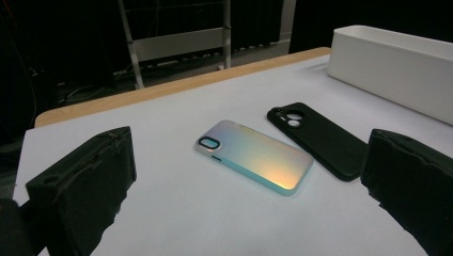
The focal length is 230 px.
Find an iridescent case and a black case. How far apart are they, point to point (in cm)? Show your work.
Iridescent case: pixel (269, 161), depth ≈ 28.5 cm
Black case: pixel (336, 147), depth ≈ 30.5 cm
Offset in the image plane ≈ 9.3 cm
Depth offset = 30.5 − 28.5 = 2.0 cm
Total distance = √(offset in the image plane² + depth offset²) = √(9.3² + 2.0²) = 9.5 cm
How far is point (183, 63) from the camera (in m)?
2.244
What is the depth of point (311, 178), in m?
0.275
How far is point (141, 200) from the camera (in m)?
0.251
